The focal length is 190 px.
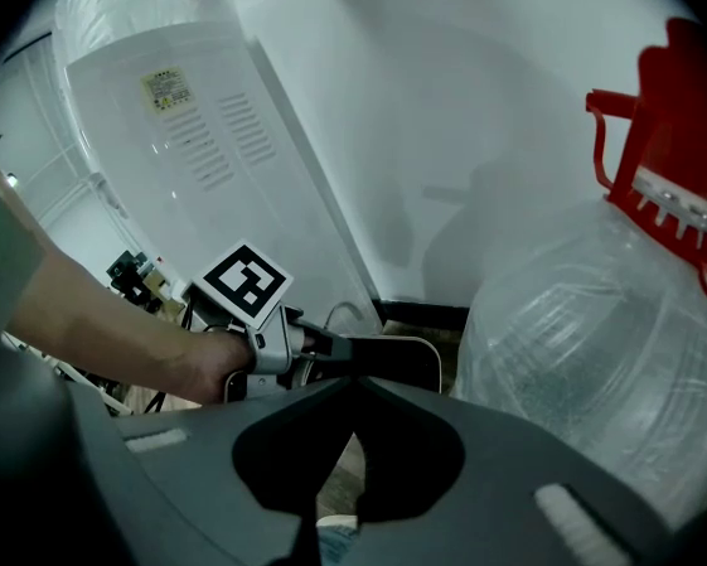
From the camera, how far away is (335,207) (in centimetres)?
37.8

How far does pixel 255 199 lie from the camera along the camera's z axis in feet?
0.833

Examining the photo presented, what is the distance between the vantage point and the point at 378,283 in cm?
50.7

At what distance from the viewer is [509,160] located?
0.612ft

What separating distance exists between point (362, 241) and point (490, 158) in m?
0.293

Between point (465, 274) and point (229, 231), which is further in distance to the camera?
point (465, 274)

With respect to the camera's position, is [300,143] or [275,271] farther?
[300,143]

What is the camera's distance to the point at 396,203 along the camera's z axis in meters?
0.324

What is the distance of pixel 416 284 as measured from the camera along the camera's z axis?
0.445m

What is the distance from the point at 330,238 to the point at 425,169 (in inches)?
8.44

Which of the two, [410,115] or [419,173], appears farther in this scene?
[419,173]

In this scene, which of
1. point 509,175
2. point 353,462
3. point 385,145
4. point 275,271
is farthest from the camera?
point 353,462

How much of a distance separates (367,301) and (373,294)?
0.042 m

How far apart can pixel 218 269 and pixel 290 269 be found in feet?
0.608

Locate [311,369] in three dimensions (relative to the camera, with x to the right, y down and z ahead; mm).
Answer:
(-47, 98, 202)

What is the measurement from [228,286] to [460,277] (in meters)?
0.400

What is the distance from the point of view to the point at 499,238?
0.270 m

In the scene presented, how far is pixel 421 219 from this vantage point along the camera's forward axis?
323mm

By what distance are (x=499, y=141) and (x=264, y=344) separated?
13.81 inches

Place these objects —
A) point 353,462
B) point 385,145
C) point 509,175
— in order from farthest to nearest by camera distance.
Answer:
1. point 353,462
2. point 385,145
3. point 509,175

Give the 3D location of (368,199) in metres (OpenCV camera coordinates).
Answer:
(0.028, -0.157, 0.344)

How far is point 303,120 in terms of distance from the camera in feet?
0.902

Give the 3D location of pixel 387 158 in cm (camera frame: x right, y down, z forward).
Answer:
(5.3, -20.0, 27.1)
